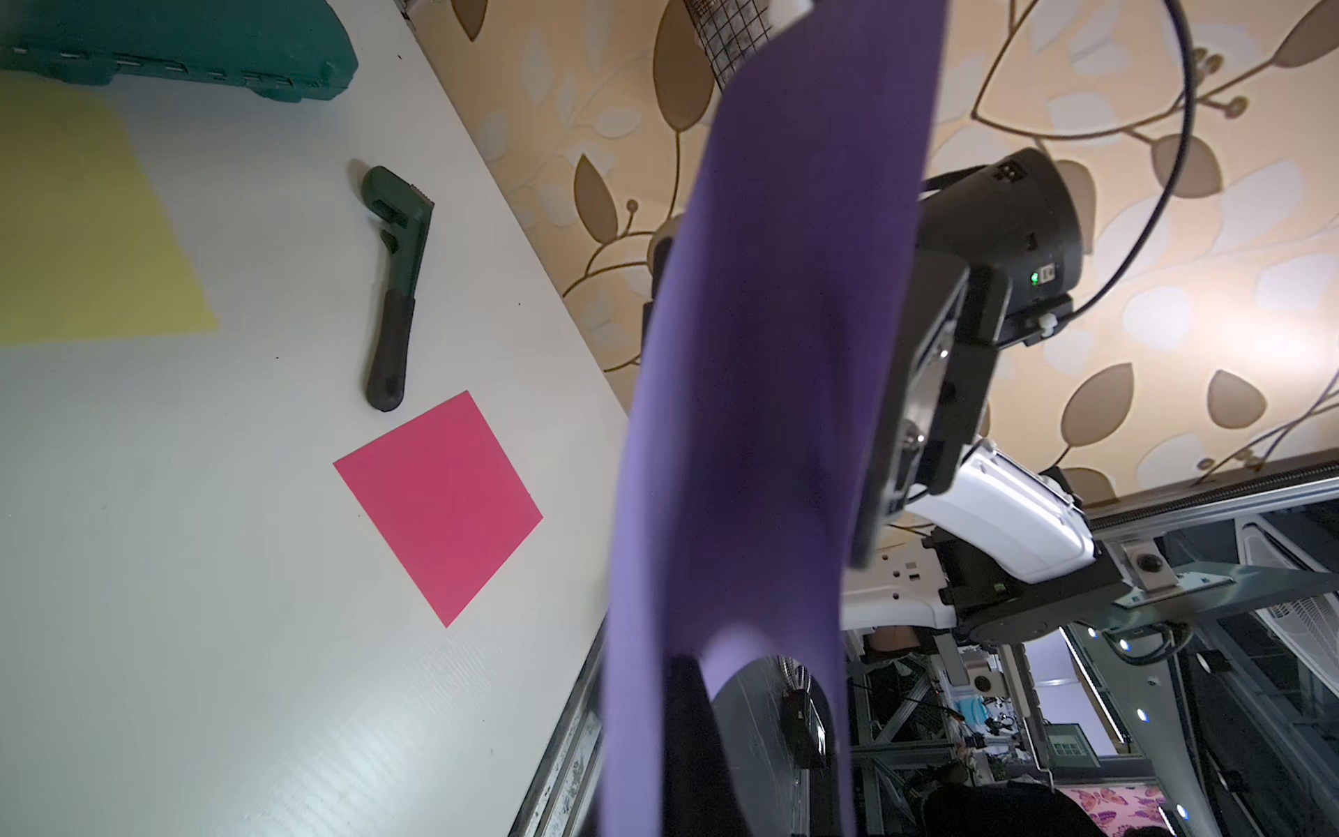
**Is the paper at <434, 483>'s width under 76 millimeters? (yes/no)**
No

